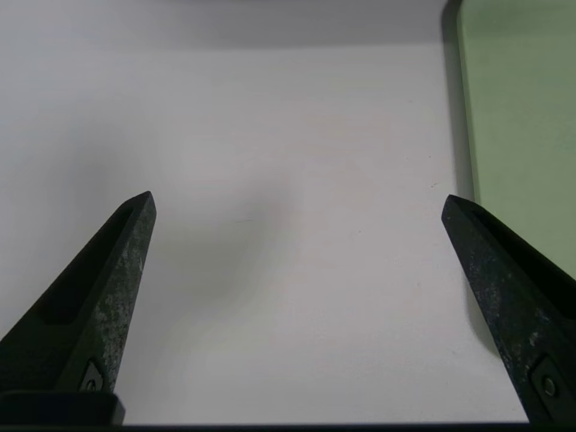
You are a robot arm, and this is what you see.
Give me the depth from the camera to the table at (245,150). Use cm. Looks like 26.6 centimetres.
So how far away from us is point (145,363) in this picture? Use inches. Looks like 9.2 inches.
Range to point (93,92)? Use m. I'd say 0.277 metres.
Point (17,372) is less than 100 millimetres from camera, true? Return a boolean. True
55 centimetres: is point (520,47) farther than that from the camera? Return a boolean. False
